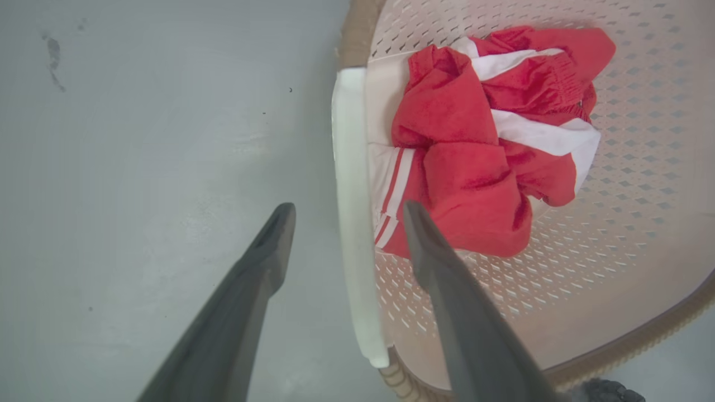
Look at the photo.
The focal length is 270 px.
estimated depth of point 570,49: 22 centimeters.
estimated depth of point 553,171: 24 centimeters.
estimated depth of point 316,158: 26 centimeters.
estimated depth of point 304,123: 25 centimeters.
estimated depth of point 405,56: 24 centimeters.
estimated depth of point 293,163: 26 centimeters.
